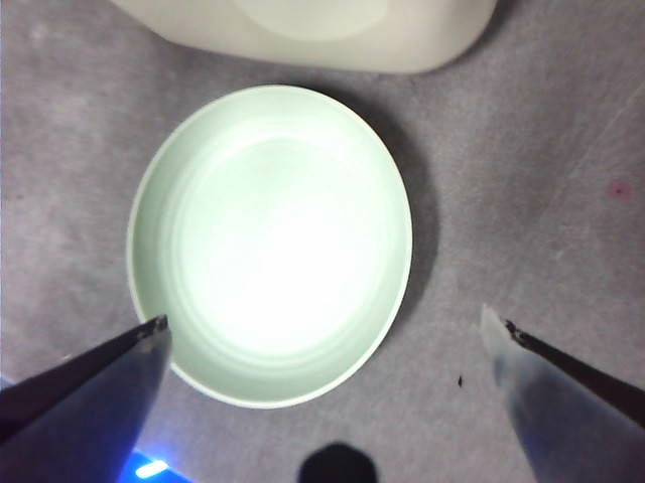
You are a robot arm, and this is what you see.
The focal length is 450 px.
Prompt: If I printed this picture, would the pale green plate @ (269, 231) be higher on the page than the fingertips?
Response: Yes.

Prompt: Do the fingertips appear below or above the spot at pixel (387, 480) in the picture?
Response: Above.

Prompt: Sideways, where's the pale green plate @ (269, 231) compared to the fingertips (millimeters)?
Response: Left: 40 millimeters.

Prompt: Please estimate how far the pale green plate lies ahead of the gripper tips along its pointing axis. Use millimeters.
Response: 170 millimeters.

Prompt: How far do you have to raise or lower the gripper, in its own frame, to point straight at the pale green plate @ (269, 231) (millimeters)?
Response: Down: 32 millimeters.

